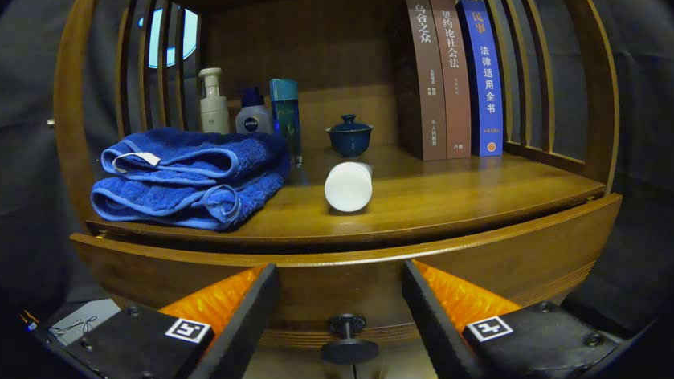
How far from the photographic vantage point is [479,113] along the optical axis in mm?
305

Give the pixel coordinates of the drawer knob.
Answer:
(346,339)

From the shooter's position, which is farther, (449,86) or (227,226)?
(449,86)

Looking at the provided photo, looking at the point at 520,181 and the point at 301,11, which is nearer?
the point at 520,181

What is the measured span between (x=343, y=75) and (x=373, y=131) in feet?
0.439

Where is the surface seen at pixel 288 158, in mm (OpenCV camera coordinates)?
(-59, -43, 317)

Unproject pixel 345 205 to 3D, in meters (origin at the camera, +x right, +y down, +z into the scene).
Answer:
(0.007, 0.014, 0.198)

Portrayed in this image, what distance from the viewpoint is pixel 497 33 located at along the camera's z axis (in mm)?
276

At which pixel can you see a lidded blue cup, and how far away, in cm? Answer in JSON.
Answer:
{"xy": [349, 133], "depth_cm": 36.5}

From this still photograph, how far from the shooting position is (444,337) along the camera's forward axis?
0.074m

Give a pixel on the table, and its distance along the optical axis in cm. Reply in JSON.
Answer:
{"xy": [465, 197], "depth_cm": 20.3}

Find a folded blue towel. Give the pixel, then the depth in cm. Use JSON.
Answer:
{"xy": [188, 178], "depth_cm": 18.5}

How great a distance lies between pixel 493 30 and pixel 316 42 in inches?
12.62

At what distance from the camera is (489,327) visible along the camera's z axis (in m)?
0.066

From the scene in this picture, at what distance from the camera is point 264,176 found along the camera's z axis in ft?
0.820

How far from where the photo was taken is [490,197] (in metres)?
0.192

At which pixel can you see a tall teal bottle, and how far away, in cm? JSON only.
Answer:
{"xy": [285, 112], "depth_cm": 34.2}

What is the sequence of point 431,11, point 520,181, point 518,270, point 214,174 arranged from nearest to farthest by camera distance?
point 518,270 < point 214,174 < point 520,181 < point 431,11

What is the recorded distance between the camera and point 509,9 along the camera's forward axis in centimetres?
22.0

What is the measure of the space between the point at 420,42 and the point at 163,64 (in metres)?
0.384

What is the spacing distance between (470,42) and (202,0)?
1.575ft

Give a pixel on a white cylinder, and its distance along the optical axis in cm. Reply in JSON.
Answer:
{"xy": [349, 186], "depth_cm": 19.7}

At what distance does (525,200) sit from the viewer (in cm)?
17.5
